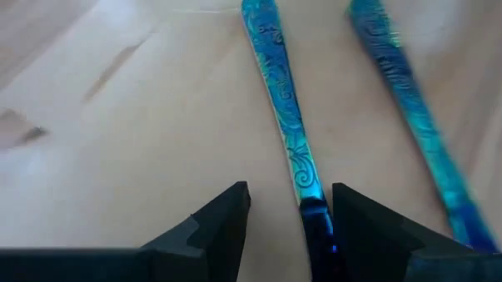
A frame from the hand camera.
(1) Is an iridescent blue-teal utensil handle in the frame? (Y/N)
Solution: Y.
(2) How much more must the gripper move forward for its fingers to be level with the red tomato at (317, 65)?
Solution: I can't tell, because I don't see any red tomato.
